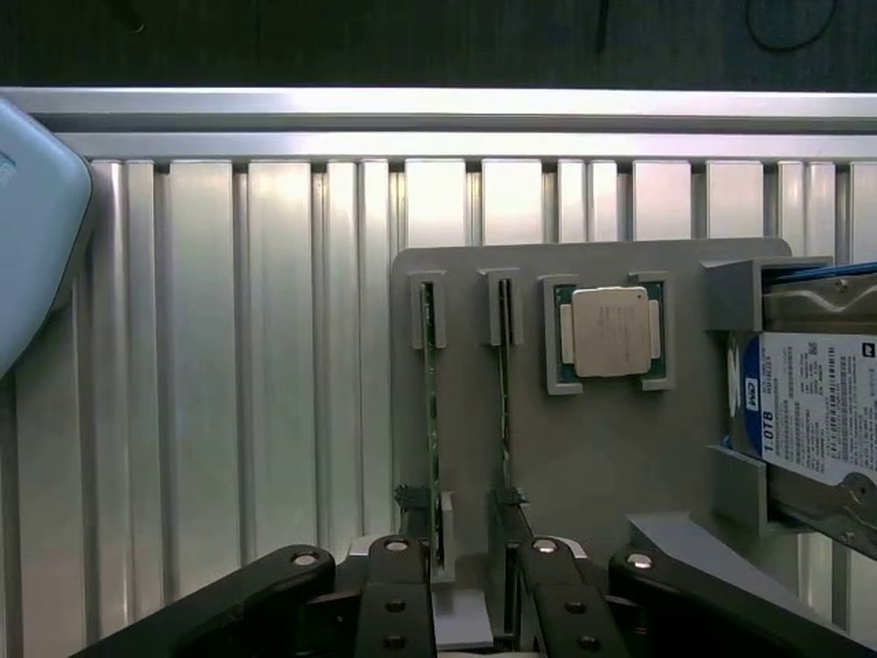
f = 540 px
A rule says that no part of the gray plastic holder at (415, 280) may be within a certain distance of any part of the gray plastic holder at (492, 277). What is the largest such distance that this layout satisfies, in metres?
~0.019 m
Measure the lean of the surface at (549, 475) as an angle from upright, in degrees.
~89°
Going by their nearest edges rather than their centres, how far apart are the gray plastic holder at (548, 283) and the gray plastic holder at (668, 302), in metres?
~0.028 m
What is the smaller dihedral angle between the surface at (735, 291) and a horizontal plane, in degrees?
~89°
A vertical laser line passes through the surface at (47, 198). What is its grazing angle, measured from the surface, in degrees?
~89°
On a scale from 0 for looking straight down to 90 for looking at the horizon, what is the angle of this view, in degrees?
~3°
